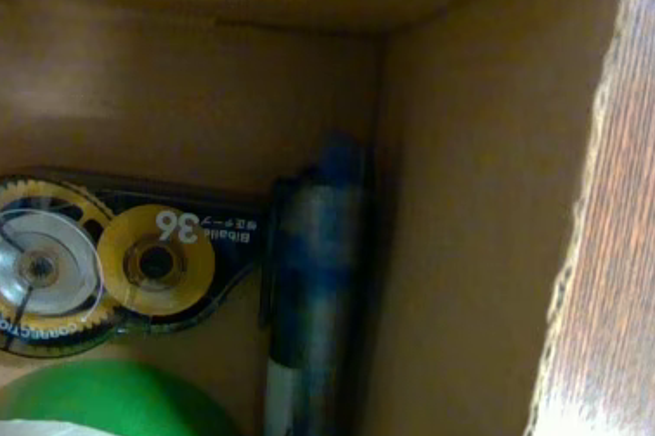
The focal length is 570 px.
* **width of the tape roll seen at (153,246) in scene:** 2.8cm
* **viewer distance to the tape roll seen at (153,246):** 14.4cm
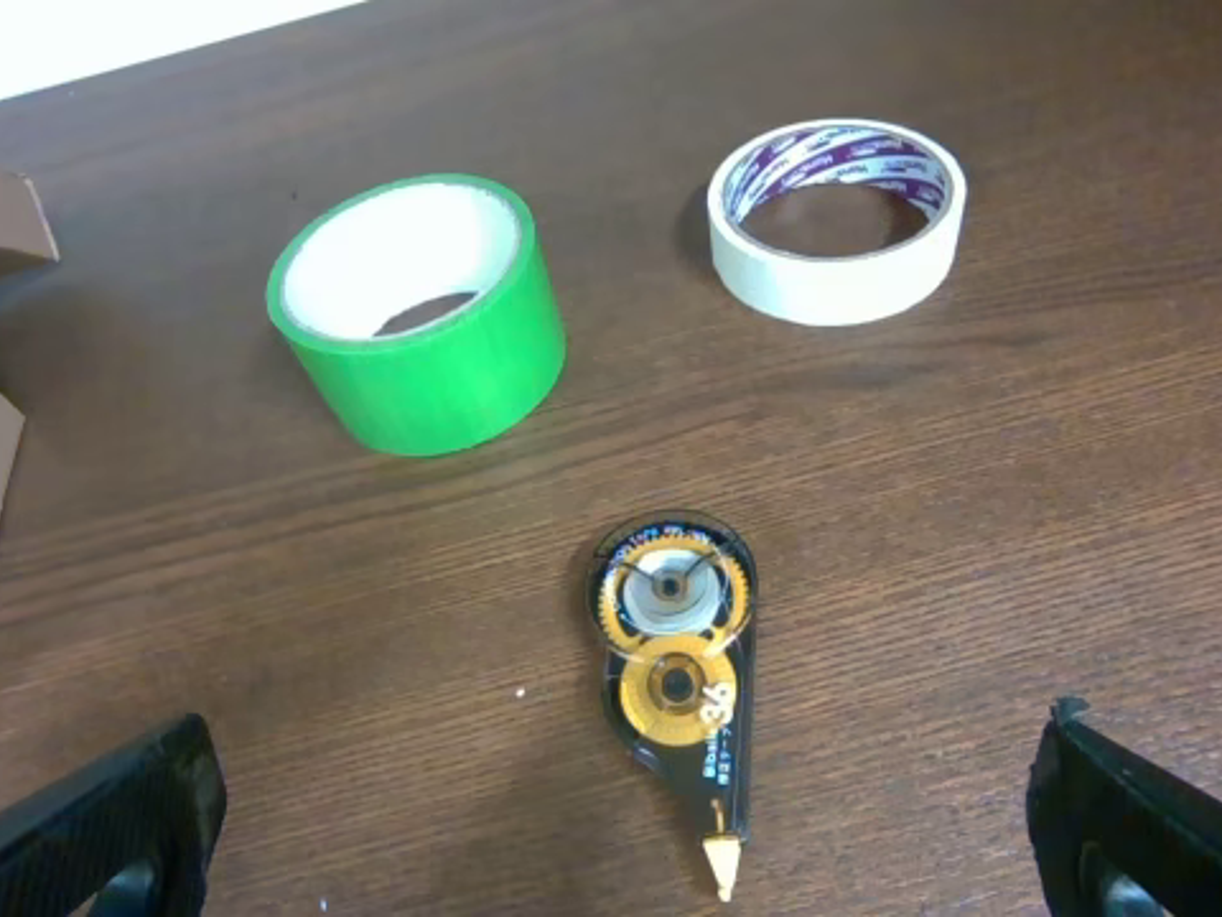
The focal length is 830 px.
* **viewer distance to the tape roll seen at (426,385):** 25.5cm
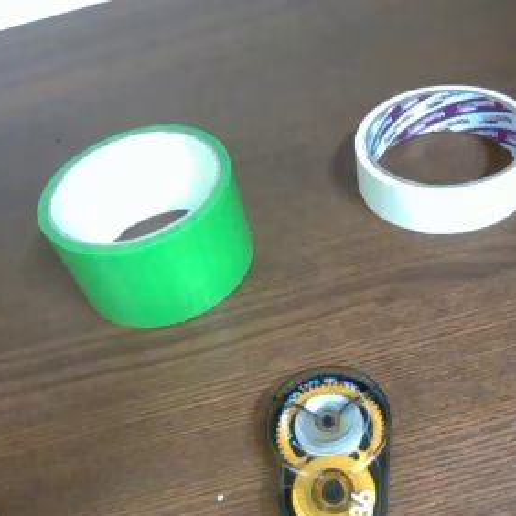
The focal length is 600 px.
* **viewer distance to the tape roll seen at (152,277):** 25.5cm
